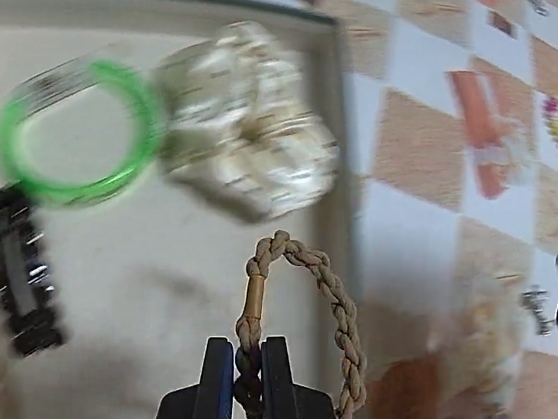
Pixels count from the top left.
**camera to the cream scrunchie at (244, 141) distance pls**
Close to 216 millimeters.

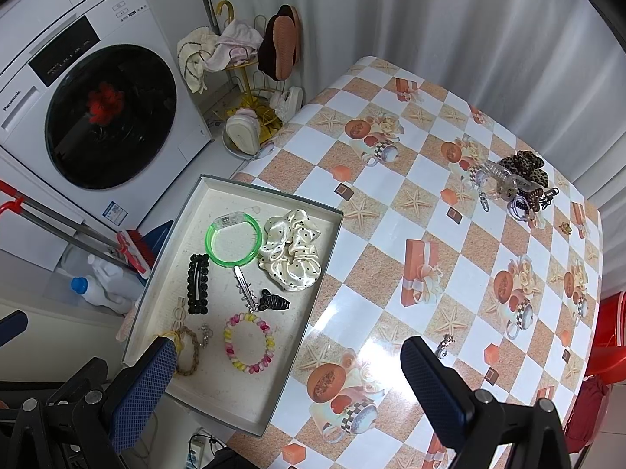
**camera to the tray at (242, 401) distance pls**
Close to 299 millimeters.

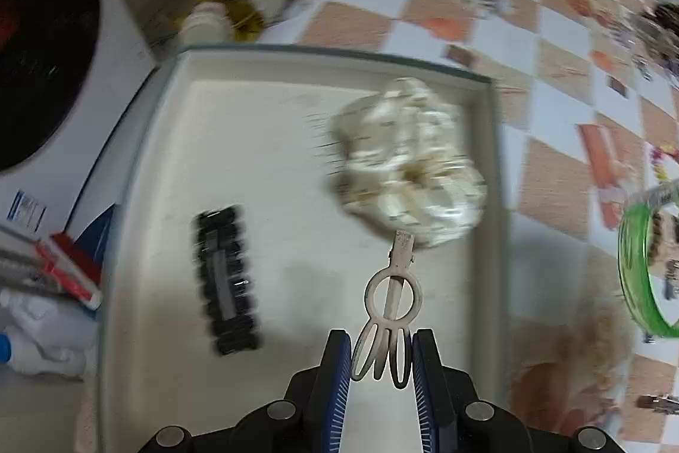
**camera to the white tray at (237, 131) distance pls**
Close to 216 millimeters.

